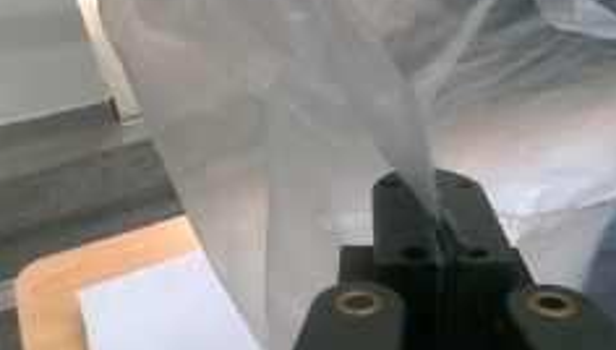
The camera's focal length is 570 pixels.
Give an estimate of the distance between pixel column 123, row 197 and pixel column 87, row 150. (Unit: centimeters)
24.9 centimeters
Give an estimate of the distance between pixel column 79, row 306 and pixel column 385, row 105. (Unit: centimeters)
36.0 centimeters
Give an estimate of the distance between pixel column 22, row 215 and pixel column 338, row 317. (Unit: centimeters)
157.7 centimeters
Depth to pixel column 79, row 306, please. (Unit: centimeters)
42.0 centimeters
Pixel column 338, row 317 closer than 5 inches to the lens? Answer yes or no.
Yes
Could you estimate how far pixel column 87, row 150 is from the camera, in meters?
1.697 meters
